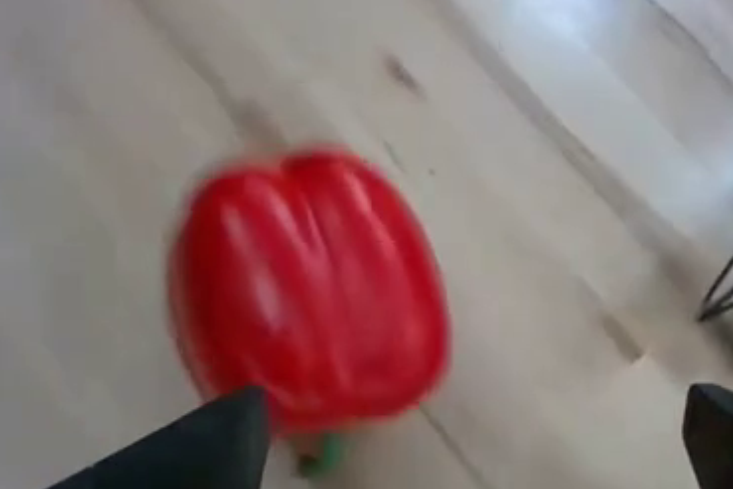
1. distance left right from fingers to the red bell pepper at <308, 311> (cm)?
4.1 centimetres left
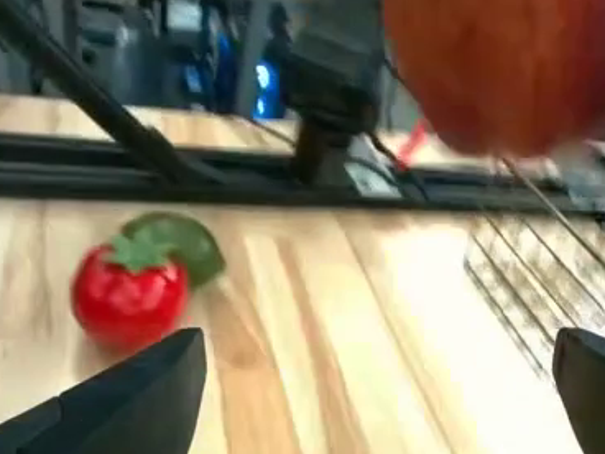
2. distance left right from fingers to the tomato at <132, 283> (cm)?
13.4 centimetres left
